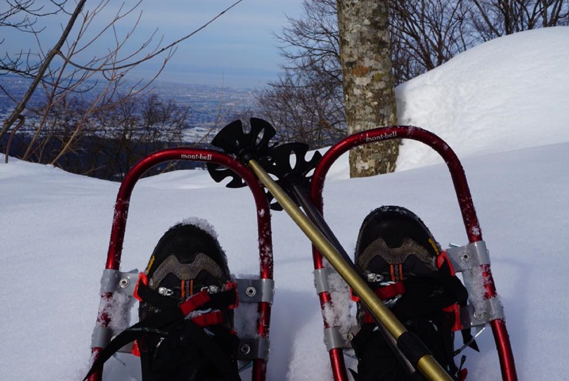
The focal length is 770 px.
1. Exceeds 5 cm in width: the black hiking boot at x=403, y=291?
Yes
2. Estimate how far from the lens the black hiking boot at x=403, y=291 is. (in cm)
93.4
